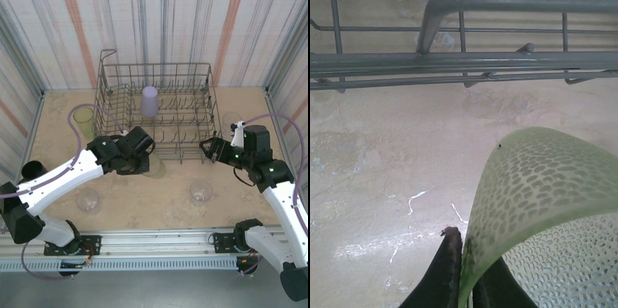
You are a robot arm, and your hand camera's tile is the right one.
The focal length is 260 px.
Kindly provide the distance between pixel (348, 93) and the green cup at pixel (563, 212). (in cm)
24.2 cm or so.
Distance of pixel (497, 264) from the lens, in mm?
About 66 mm.
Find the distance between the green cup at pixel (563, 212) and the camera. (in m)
Estimated at 0.063 m.
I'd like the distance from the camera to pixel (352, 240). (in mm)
Its depth is about 261 mm.
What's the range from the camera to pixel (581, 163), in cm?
Estimated at 8.1 cm.
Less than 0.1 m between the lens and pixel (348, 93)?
No.
